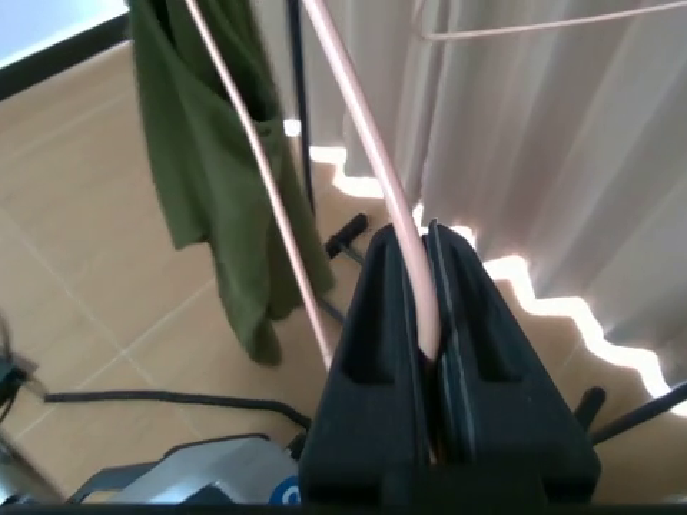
range to point <294, 382> = 1.12 m.
depth offset point <40, 291> relative to point <623, 93> = 0.60 m.
range point <16, 229> to point <335, 208> = 0.92 m.
estimated depth of point <65, 449> = 1.09 m.
